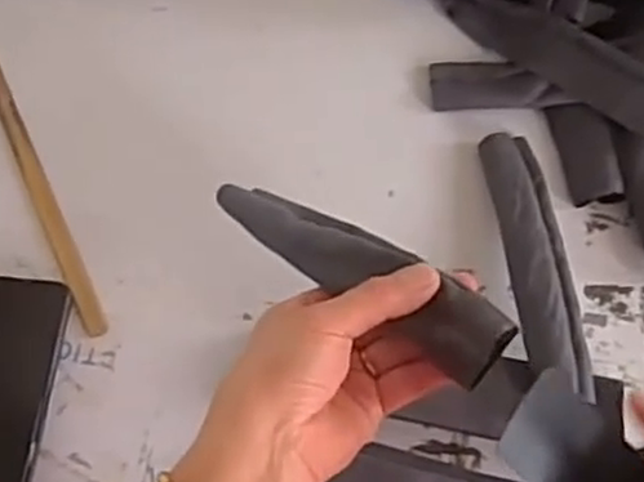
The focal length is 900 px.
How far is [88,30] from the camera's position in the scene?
2.118 ft

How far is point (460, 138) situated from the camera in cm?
61.8

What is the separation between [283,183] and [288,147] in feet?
0.094

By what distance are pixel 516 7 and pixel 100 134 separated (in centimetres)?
30.2

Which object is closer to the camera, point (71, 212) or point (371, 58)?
point (71, 212)

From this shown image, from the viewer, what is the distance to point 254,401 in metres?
0.383

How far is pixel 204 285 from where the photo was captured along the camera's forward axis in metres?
0.569

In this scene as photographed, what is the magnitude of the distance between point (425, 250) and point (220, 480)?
26.3cm

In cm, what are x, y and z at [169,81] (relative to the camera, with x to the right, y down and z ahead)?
(-10.8, -11.3, 63.6)

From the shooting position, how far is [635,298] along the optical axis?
582 mm

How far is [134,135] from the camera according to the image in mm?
615

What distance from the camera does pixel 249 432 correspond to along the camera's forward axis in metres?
0.374

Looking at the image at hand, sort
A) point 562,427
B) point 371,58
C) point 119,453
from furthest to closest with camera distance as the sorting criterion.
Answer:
point 371,58
point 119,453
point 562,427

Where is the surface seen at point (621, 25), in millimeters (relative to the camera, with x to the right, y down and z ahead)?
(212, -153, 648)

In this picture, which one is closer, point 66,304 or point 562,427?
point 562,427

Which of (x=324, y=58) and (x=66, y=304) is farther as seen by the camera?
(x=324, y=58)

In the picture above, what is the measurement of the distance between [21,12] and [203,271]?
244 mm

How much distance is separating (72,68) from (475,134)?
28.6 centimetres

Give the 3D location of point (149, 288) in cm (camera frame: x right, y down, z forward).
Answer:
(-11.0, 3.0, 56.7)

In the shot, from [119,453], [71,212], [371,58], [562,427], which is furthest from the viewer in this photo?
[371,58]

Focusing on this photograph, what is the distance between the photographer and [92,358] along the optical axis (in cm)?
54.7

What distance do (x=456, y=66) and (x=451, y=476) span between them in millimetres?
283

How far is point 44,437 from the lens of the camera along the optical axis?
52.7 centimetres
